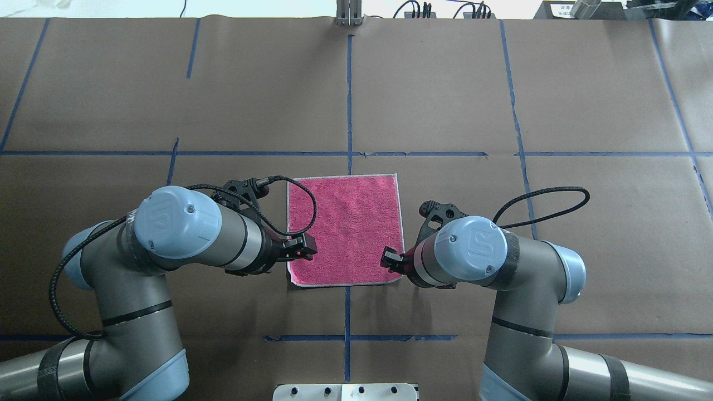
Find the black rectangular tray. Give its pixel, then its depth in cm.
(548, 10), 110.4 cm
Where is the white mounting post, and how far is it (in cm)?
(345, 391), 68.8 cm
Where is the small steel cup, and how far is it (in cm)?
(581, 9), 107.5 cm
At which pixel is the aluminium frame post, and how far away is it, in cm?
(348, 13), 99.1 cm
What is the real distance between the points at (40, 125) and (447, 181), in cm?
95.3
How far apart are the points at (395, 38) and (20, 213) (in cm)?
95.7
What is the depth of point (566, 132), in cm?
92.6
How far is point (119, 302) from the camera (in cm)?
43.2
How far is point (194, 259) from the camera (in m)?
0.44
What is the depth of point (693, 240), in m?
0.83
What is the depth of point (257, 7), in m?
1.20
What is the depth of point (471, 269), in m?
0.45
